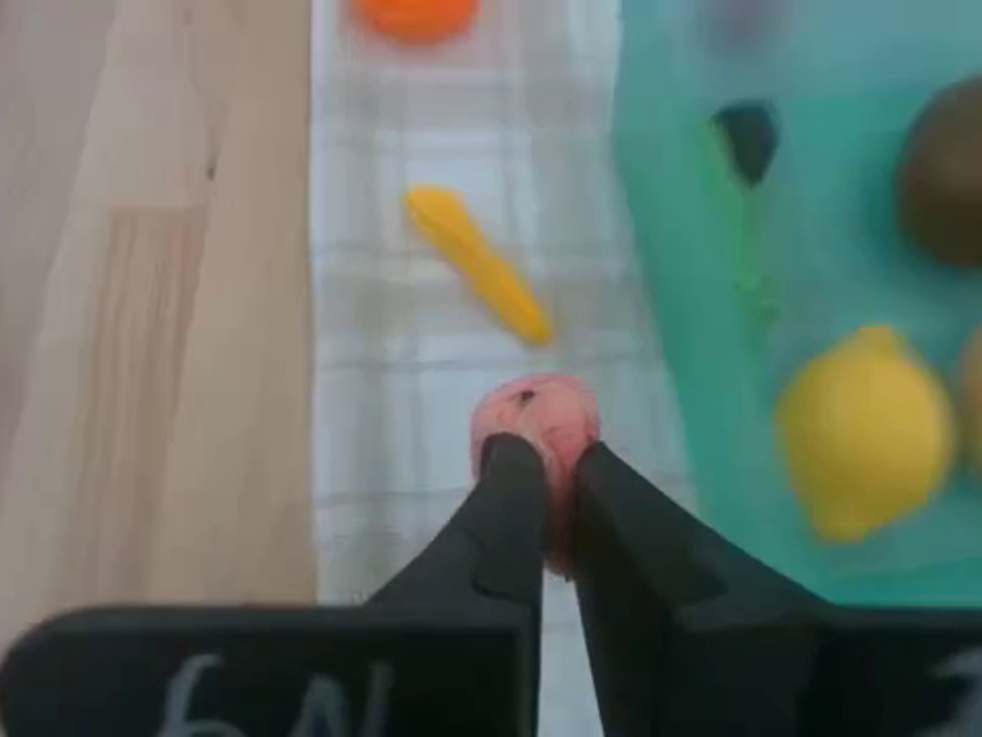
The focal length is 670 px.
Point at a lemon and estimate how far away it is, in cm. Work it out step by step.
Location: (864, 412)
Edge pixels: (821, 354), (909, 513)
Span in pixels = sqrt((909 - 821)^2 + (513 - 354)^2) = 182 px
Physical span ≈ 4.5 cm
Distance = focal length * physical span / span in pixels = 670 * 4.5 / 182 = 16.6 cm
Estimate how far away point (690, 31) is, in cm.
21.6
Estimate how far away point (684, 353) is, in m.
0.20
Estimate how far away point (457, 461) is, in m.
0.20
